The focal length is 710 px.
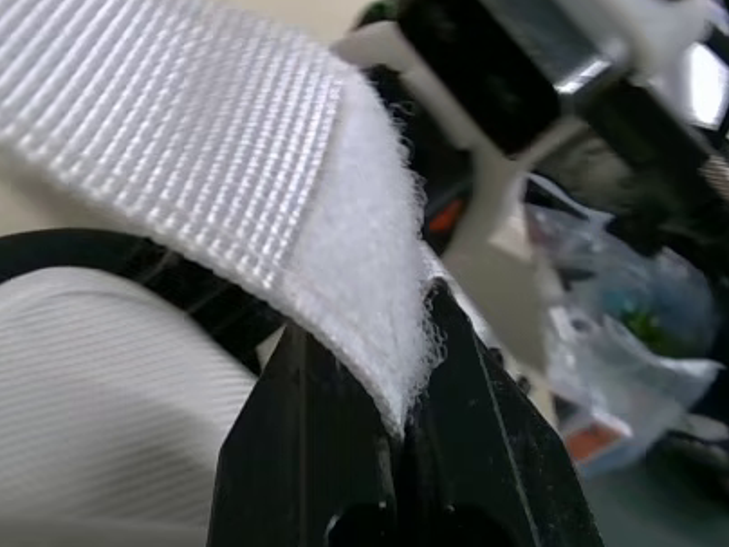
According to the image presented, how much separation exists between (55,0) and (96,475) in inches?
2.78

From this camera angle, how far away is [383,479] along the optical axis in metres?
0.061

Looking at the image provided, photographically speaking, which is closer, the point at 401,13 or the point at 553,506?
the point at 553,506

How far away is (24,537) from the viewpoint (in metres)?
0.098

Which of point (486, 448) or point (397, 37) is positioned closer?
point (486, 448)

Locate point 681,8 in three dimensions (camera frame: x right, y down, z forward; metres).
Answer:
(0.048, -0.040, 0.109)

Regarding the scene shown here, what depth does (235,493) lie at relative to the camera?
0.060 meters

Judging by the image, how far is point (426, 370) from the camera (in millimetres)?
69

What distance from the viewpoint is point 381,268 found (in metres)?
0.070

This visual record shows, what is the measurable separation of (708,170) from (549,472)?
0.243 feet

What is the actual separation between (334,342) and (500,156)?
0.093 metres

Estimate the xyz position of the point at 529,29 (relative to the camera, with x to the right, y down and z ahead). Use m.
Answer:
(0.025, -0.038, 0.110)

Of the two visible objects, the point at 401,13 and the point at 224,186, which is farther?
the point at 401,13

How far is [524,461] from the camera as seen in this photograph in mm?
65

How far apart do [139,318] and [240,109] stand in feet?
0.193

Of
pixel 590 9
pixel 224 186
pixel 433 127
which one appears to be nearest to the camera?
pixel 224 186

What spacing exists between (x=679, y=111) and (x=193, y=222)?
9.2 centimetres

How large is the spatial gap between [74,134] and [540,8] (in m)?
0.079

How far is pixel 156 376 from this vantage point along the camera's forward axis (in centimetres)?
11.3

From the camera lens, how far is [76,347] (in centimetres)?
11.0

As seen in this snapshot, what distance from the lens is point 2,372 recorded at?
10.2cm

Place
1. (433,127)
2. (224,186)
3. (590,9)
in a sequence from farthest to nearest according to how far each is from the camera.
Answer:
(433,127), (590,9), (224,186)

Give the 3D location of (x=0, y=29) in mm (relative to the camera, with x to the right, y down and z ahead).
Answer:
(-33, -22, 60)
